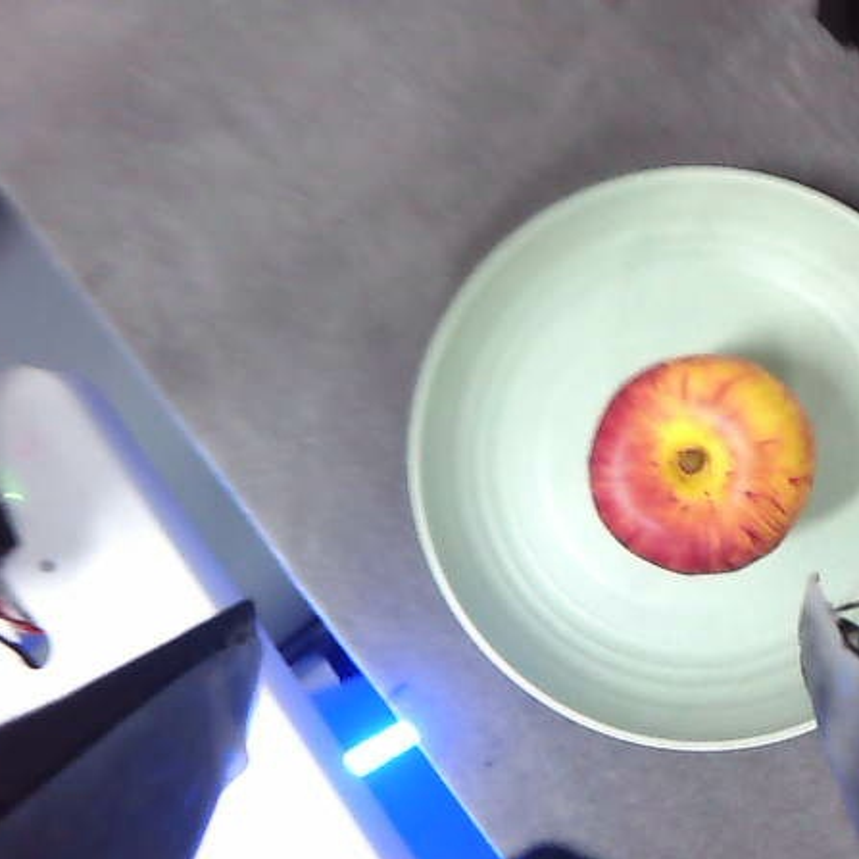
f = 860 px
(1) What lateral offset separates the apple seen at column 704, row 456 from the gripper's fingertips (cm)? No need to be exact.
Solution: My estimate is 5 cm right.
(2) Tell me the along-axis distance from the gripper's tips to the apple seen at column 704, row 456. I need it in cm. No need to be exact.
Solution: 13 cm forward.
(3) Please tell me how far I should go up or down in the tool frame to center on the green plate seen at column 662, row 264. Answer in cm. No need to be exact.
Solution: You'd move 2 cm up.
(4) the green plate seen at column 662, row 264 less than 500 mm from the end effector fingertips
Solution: Yes.
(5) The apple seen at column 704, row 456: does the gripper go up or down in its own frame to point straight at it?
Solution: The gripper should go down.
